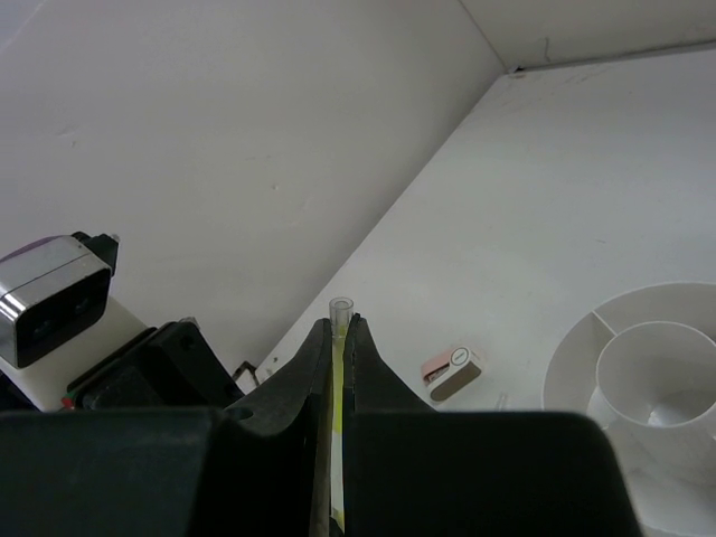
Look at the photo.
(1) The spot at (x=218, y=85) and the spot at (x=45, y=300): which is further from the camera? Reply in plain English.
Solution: Probably the spot at (x=218, y=85).
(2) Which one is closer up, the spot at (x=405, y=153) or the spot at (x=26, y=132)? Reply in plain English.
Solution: The spot at (x=26, y=132), it seems.
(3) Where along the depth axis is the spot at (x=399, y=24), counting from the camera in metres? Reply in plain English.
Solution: The spot at (x=399, y=24) sits about 0.73 meters away.
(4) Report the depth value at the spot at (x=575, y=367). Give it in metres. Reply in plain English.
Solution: Approximately 0.31 meters.
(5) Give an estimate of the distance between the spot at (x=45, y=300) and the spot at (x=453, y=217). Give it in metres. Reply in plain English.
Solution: roughly 0.54 meters
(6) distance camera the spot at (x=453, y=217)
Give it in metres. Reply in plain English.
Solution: Approximately 0.64 meters.
